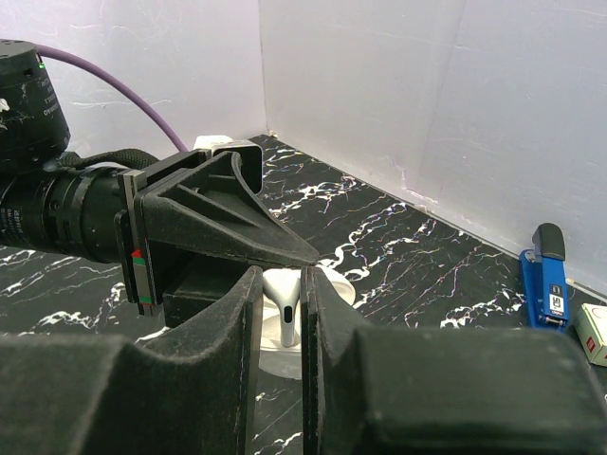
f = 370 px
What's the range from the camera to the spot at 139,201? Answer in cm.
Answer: approx. 16.5 cm
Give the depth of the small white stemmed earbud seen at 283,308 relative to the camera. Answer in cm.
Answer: approx. 15.0 cm
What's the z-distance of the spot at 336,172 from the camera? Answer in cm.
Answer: approx. 69.5 cm
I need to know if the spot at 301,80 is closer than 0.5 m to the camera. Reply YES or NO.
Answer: NO
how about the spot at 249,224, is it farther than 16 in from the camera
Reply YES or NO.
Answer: NO
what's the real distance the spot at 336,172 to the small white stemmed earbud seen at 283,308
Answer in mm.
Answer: approx. 566 mm
